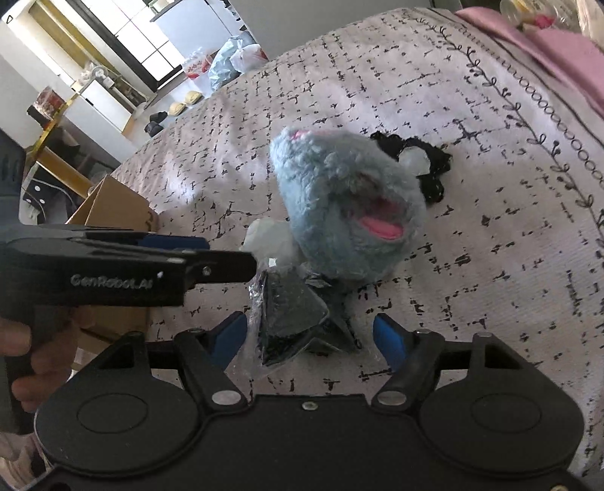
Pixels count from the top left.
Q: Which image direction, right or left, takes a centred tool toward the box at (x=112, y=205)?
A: left
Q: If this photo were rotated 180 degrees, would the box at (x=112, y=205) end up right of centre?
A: yes
